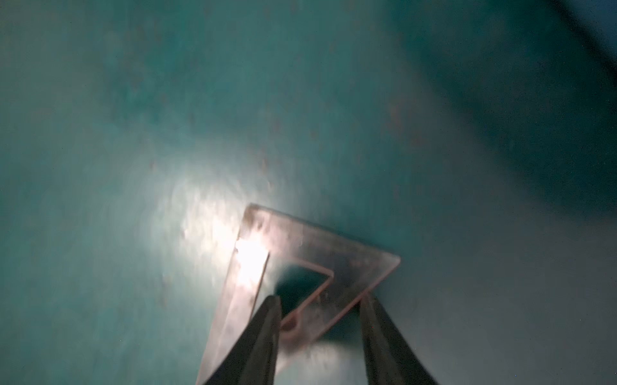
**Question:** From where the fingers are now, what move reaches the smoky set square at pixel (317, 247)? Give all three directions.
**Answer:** right 0.1 cm / up 2.0 cm / forward 1.6 cm

